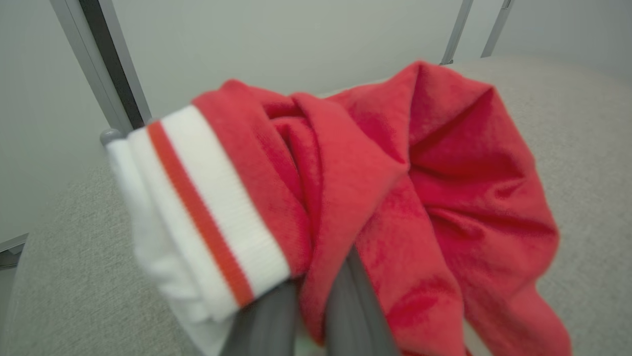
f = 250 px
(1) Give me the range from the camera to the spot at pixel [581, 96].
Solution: It's roughly 0.355 meters from the lens.
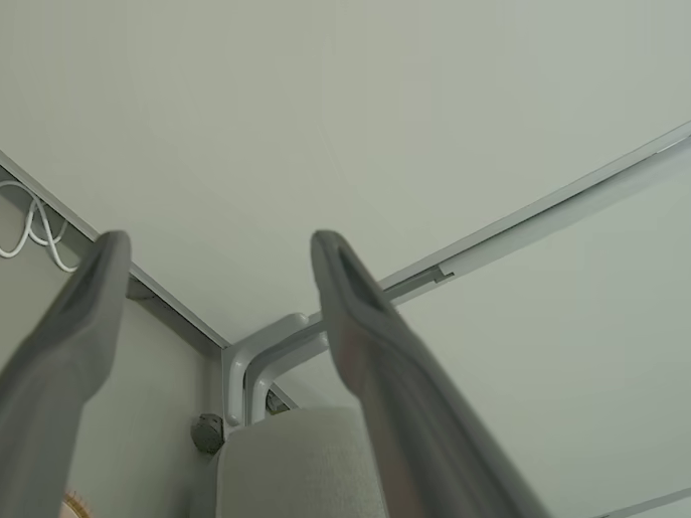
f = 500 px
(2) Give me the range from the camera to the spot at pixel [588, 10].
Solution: It's roughly 0.655 meters from the lens.
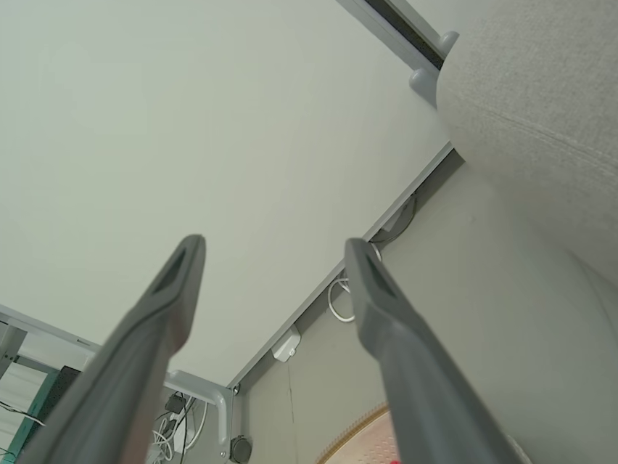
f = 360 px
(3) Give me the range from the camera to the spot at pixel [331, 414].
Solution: It's roughly 0.754 meters from the lens.
